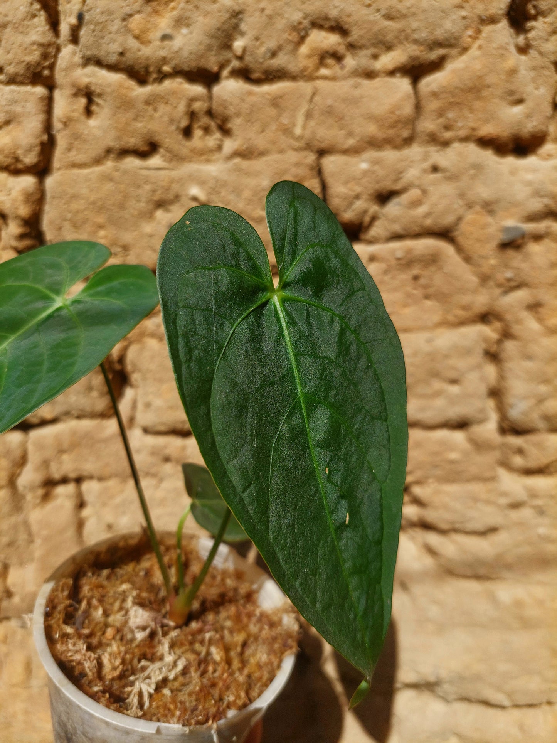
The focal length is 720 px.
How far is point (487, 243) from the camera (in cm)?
44.7
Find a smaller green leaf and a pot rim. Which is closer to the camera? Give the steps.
Smaller green leaf: at (209, 503), depth ~ 39.8 cm
Pot rim: at (122, 718), depth ~ 33.4 cm
Depths: 33.4 < 39.8
Answer: pot rim
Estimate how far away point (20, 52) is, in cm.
41.4
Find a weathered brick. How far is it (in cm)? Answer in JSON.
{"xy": [160, 197], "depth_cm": 44.1}
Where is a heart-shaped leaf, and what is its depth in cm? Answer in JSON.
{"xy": [295, 404], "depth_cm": 27.9}
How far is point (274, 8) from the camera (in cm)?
41.0
